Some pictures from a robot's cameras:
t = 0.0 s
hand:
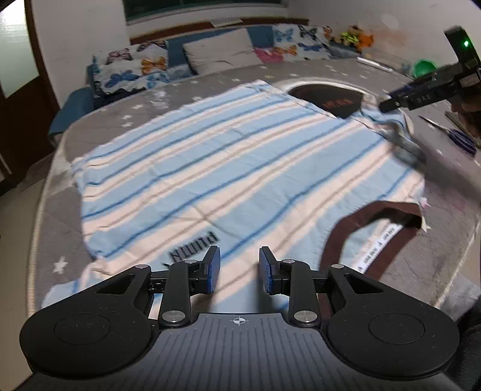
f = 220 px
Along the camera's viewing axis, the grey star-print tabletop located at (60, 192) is 260 millimeters out.
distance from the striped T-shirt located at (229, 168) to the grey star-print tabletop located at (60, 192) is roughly 259 millimeters
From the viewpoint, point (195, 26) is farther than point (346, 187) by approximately 1435 millimeters.
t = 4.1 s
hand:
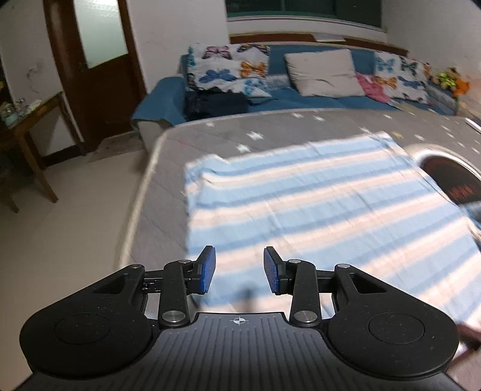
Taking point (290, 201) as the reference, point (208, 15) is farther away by 1064 millimeters.
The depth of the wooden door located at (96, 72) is 1646 millimeters.
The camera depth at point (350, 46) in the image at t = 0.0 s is 1664 millimeters.
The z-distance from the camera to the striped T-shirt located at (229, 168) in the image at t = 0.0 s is 257 millimeters.
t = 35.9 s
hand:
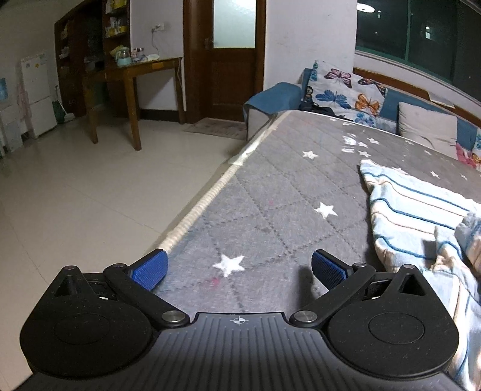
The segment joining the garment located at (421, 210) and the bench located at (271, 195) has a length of 183 millimeters.
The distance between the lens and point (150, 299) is 70 millimeters.
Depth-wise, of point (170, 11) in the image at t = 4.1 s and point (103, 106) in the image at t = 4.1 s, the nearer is point (170, 11) in the image at t = 4.1 s.
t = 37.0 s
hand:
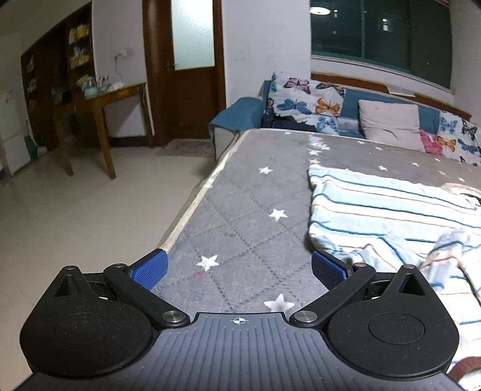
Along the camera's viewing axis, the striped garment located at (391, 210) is 283 millimeters out.
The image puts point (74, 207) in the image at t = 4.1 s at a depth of 1395 millimeters.
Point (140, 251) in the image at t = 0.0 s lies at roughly 186 millimeters from the camera.
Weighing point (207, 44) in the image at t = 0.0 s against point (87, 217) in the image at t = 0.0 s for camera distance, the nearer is point (87, 217) in the image at t = 0.0 s.
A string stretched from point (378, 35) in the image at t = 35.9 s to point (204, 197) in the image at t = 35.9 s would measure 2761 millimeters.
